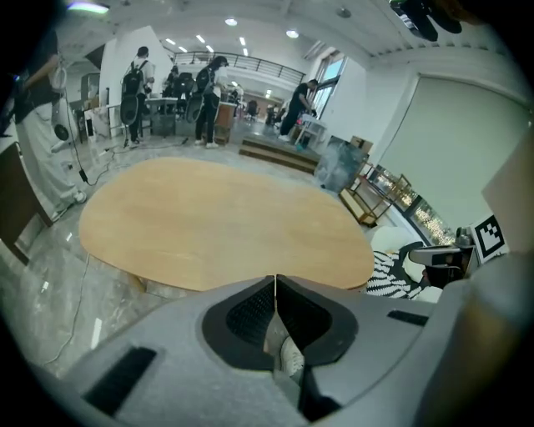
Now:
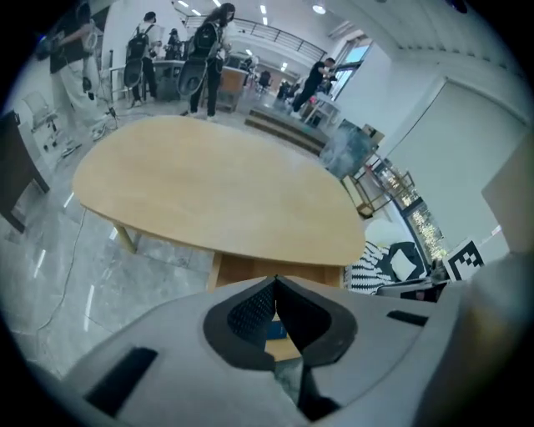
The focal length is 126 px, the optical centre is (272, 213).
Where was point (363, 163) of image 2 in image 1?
[357, 174]
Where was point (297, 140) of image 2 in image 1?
[290, 163]
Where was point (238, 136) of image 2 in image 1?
[235, 172]
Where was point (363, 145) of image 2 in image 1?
[354, 157]
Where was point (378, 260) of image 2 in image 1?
[390, 267]
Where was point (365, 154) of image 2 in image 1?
[358, 165]
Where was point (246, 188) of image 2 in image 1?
[251, 226]
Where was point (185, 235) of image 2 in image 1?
[199, 281]
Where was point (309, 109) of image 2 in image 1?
[297, 131]
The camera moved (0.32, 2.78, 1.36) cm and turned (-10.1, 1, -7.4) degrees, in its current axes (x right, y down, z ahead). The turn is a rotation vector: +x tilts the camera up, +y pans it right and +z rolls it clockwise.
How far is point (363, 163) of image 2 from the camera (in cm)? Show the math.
In image 1: (357, 174)
Lens distortion: too large to triangulate
Estimated depth ≈ 148.6 cm
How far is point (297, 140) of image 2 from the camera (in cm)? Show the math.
In image 1: (290, 163)
Lens distortion: too large to triangulate
Estimated depth ≈ 194.9 cm
